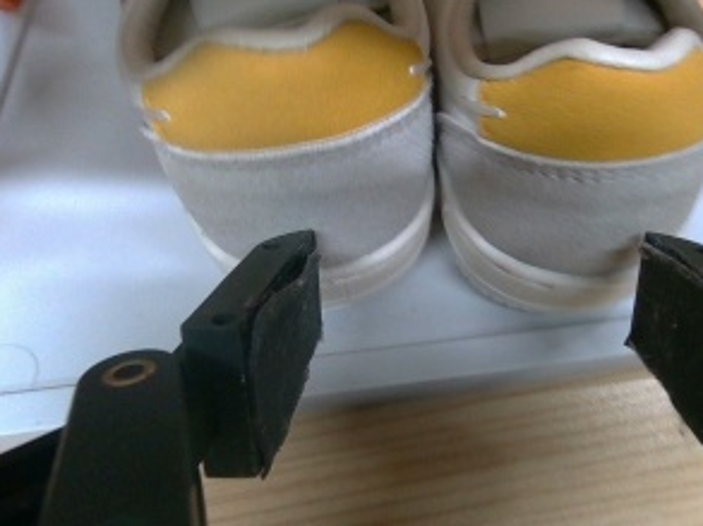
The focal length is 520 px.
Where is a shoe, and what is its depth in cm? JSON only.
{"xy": [277, 37], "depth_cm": 8.0}
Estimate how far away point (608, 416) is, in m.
0.132
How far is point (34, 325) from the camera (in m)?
0.125
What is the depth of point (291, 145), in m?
0.088
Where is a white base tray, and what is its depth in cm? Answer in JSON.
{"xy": [73, 272], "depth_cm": 13.2}
